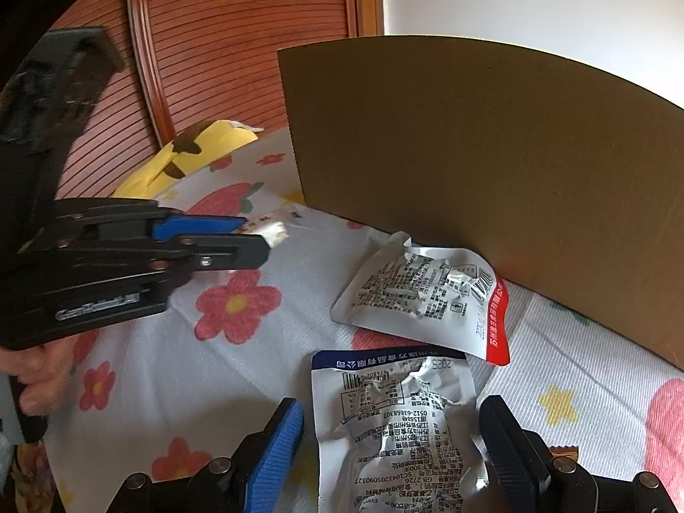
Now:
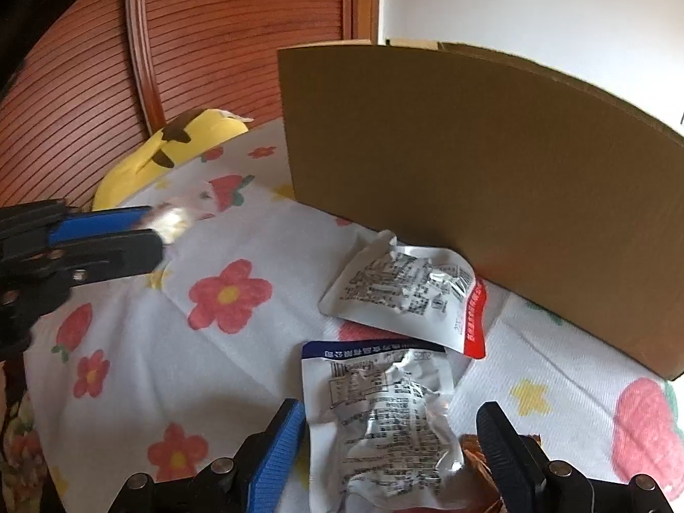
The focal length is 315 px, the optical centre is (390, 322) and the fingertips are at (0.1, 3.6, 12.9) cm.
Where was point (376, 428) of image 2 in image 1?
[391, 445]
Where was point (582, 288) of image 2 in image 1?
[608, 285]
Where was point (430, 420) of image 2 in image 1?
[451, 434]
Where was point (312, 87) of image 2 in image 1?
[316, 85]
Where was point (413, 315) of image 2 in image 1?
[430, 320]
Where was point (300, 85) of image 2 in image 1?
[302, 83]
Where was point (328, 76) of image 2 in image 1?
[330, 72]
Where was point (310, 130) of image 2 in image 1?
[316, 130]
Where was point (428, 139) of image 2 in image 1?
[437, 133]
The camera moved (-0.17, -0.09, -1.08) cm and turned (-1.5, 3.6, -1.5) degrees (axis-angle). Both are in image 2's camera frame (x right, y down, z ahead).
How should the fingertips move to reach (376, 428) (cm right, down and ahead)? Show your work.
Same point in image 1: (391, 445)
Lens distortion: small
With the camera's turn undone = (391, 445) rotated by (1.5, -3.6, 1.5) degrees = (368, 436)
Disparity in x = 368 - 376 = -8 px, too small to triangulate
Depth ≈ 10.8 cm
Right of the camera ≈ -0.5 cm
Down from the camera ≈ 3.8 cm
From the fingertips = (right, down, depth) - fingertips = (-0.5, 3.8, 10.8) - (0.1, 3.6, 12.9) = (-0.6, 0.2, -2.1) cm
Is that point where the fingertips would close? yes
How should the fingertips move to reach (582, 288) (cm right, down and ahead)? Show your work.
Same point in image 1: (608, 285)
Lens distortion: too large to triangulate
Depth ≈ 14.4 cm
Right of the camera ≈ 10.2 cm
Down from the camera ≈ -1.8 cm
From the fingertips = (right, down, depth) - fingertips = (10.2, -1.8, 14.4) - (0.1, 3.6, 12.9) = (10.1, -5.4, 1.5) cm
Is that point where the fingertips would close? no
